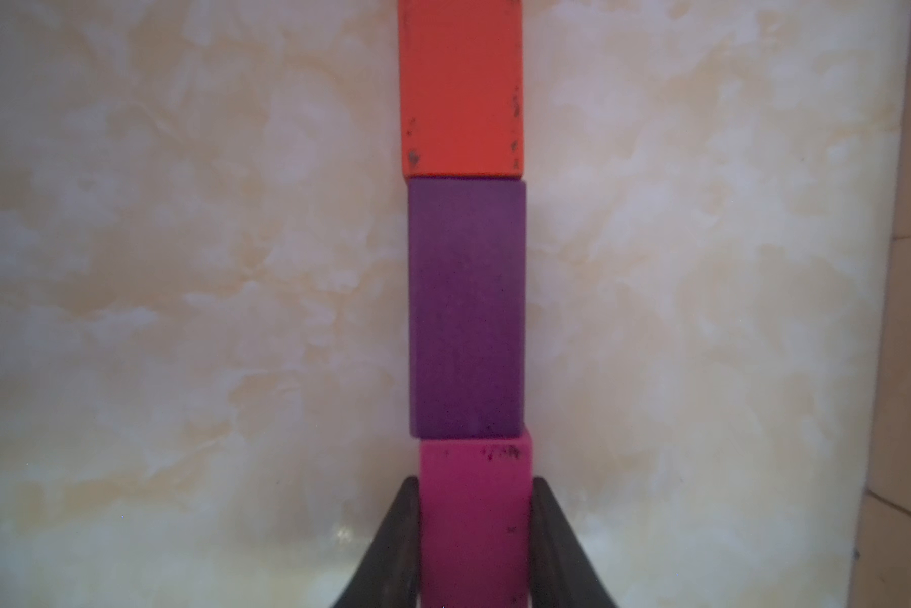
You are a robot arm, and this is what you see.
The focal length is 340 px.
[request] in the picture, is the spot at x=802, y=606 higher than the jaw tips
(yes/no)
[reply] No.
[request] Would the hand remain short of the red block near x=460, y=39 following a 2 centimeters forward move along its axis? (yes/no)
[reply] Yes.
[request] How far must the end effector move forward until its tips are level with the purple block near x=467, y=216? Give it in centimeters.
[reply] 1.9
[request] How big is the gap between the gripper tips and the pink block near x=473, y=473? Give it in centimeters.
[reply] 1.7
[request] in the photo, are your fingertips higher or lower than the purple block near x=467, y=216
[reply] Lower.
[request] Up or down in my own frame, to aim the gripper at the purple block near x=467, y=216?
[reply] up
